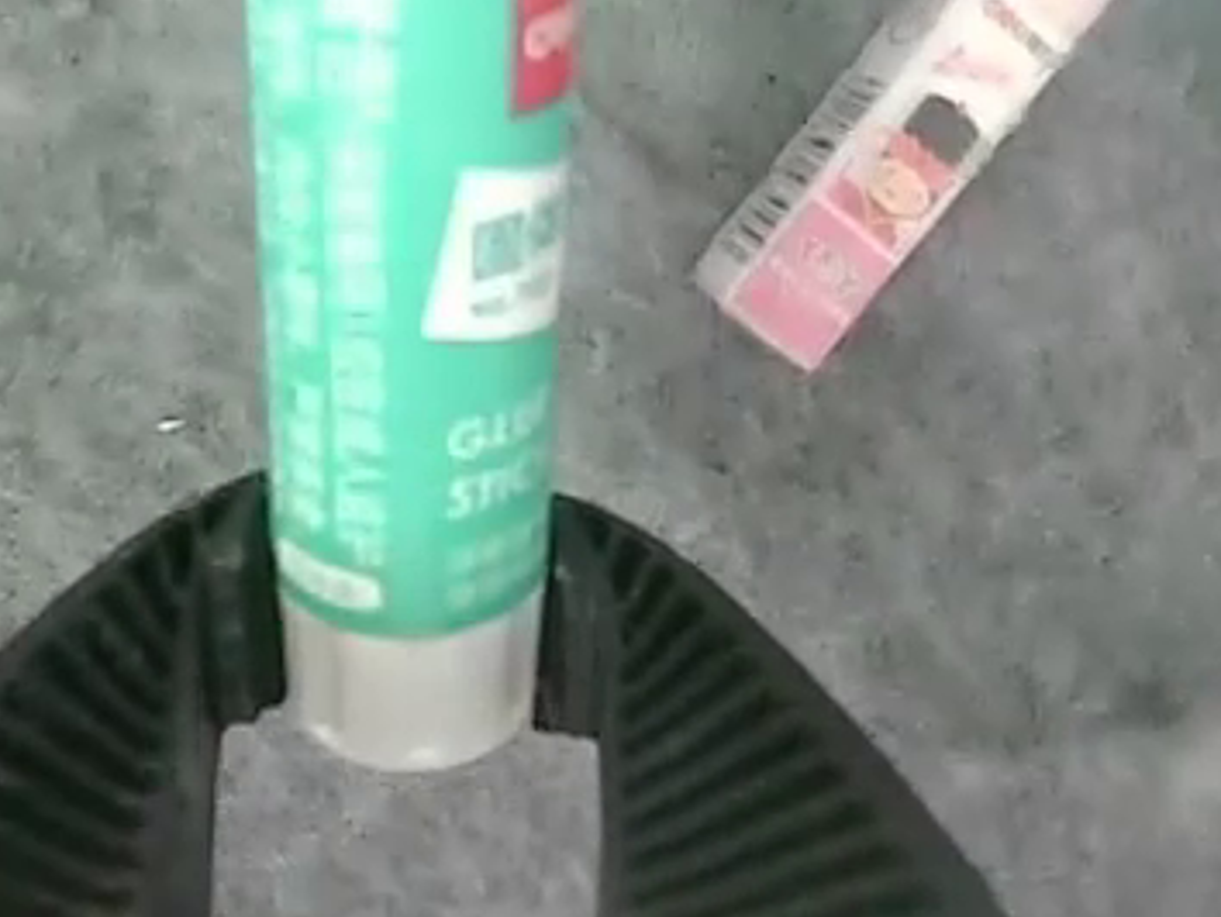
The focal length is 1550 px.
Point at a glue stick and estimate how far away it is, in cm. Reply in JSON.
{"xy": [405, 84], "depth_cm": 9.0}
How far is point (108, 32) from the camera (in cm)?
18.8
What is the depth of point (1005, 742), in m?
0.22
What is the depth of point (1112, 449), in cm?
21.8
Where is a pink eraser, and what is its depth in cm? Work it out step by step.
Location: (901, 146)
Edge pixels: (834, 83), (965, 185)
Apparent size = √((965 − 834)² + (185 − 83)²) = 166 px
Actual size ≈ 2.1 cm
Depth = focal length × actual size / apparent size = 1550 × 2.1 / 166 = 19.6 cm
